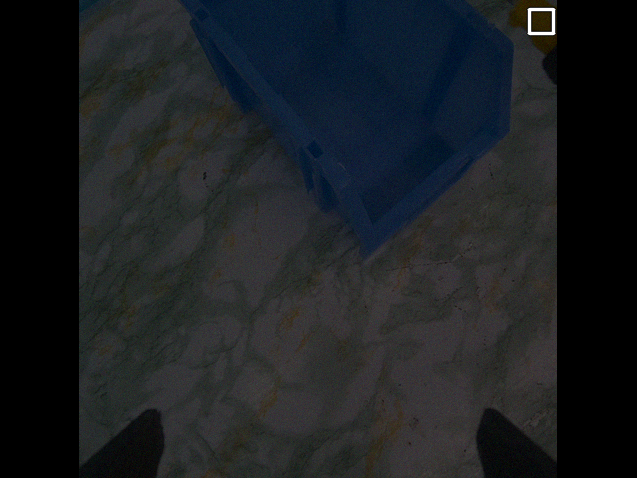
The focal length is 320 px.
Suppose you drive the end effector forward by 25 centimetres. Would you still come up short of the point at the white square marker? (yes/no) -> No.
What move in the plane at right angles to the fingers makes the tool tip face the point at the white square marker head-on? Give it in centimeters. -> 11.1 centimetres right and 10.7 centimetres up should do it.
